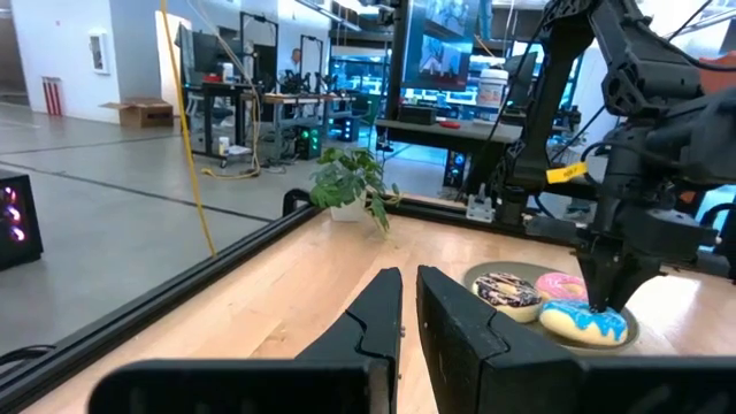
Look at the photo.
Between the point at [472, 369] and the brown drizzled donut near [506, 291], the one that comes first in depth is the point at [472, 369].
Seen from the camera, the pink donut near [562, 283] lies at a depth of 0.45 m.
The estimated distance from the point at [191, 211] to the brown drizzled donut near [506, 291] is 2.62 m.
